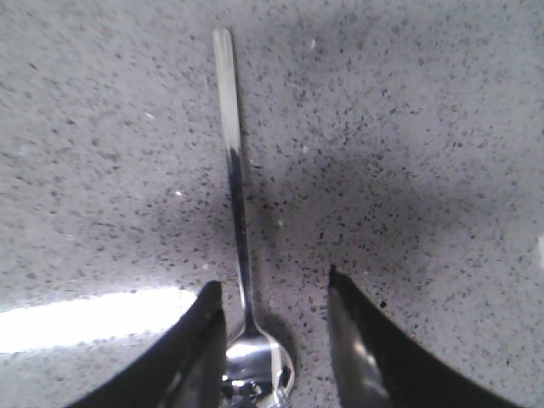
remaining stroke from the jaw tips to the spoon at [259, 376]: 6 centimeters.
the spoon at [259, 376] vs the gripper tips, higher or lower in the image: Lower.
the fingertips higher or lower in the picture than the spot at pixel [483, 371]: Higher.
